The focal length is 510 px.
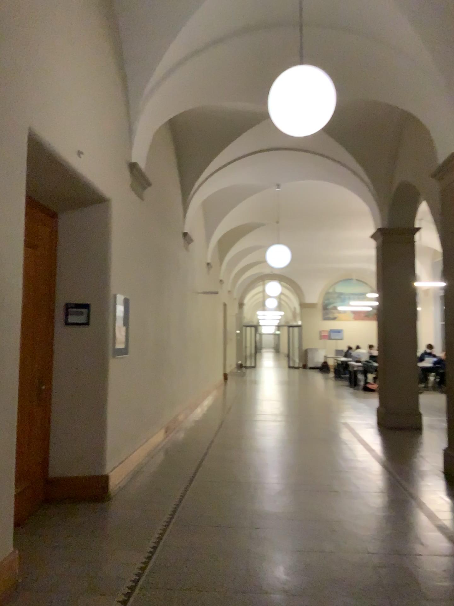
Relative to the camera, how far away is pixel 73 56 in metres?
3.88

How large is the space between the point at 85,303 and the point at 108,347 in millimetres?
462

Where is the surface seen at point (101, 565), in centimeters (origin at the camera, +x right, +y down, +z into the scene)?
(-76, 164, 310)

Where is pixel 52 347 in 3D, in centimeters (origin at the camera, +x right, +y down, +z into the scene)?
(-155, 46, 451)

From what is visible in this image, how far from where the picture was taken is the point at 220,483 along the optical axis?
4.75 meters

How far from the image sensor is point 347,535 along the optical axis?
358cm

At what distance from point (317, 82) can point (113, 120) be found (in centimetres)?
217

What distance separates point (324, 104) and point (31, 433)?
135 inches

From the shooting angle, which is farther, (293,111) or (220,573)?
(293,111)

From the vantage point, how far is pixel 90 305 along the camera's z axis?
15.1ft

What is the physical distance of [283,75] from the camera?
359 centimetres

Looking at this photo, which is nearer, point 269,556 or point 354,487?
point 269,556

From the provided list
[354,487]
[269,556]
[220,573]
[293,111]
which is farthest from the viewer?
[354,487]

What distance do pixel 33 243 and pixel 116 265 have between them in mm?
872

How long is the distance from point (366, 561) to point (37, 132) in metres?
3.40

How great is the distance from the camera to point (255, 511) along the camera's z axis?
13.2 ft

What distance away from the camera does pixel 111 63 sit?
4.95m

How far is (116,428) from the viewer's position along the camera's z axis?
4.80 m

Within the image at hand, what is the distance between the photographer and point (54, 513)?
4016 millimetres

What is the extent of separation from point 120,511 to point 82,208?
8.61 ft

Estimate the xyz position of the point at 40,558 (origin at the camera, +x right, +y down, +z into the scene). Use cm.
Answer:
(-118, 166, 322)

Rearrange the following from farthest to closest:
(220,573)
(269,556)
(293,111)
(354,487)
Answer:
1. (354,487)
2. (293,111)
3. (269,556)
4. (220,573)

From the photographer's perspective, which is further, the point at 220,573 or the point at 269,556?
the point at 269,556
